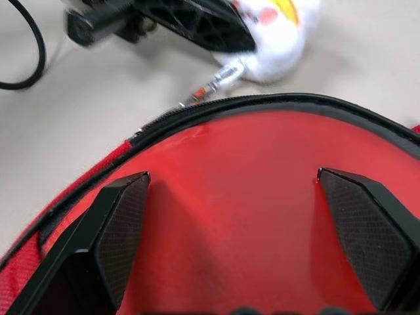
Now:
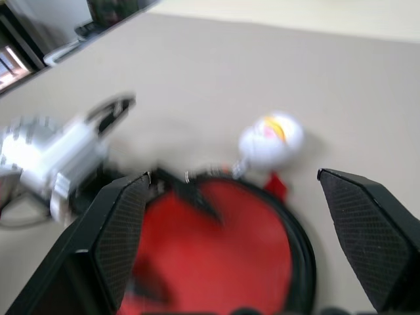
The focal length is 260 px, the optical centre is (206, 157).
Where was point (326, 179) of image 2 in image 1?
on the gripper
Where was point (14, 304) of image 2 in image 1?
on the gripper
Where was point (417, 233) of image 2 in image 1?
on the gripper
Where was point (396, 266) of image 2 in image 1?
on the gripper
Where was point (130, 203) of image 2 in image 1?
on the gripper
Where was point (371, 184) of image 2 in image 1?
on the gripper
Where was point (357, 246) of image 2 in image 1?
on the gripper
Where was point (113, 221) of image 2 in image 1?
on the gripper
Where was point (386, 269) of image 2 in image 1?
on the gripper
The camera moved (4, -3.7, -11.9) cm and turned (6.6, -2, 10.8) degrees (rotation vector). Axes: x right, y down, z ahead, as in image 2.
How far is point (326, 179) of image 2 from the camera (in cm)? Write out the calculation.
In image 1: it moves with the camera, so can't triangulate
Estimated depth ≈ 10.2 cm
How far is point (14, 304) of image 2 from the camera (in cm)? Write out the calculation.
In image 1: it moves with the camera, so can't triangulate
Estimated depth ≈ 5.5 cm
